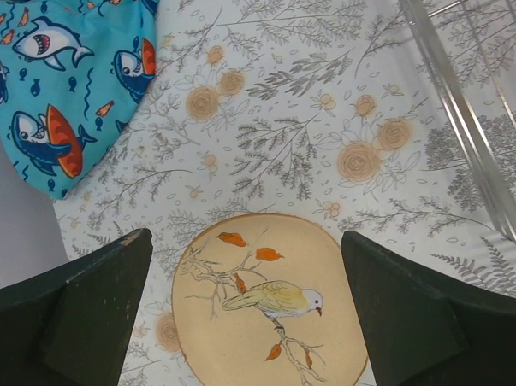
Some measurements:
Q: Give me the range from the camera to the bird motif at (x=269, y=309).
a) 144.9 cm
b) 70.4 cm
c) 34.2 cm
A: c)
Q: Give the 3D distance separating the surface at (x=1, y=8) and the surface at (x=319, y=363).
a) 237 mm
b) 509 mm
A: b)
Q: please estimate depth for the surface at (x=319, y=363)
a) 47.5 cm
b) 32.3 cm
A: b)
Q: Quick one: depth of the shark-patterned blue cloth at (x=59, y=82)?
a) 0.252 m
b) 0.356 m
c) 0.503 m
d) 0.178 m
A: b)
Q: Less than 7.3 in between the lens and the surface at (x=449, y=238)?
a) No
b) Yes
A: a)
